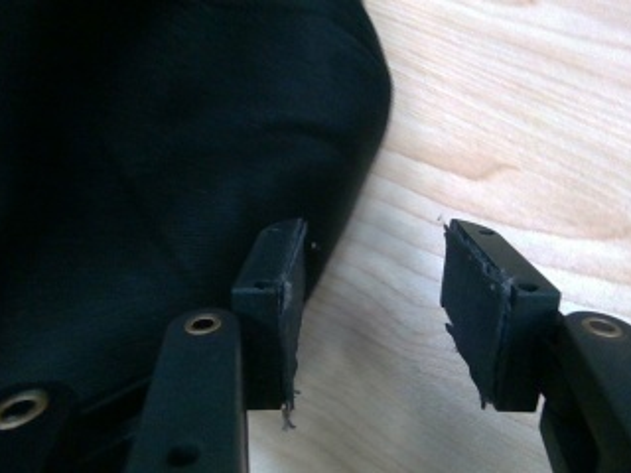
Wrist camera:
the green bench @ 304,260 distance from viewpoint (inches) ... Green bench not visible
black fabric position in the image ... 111,198
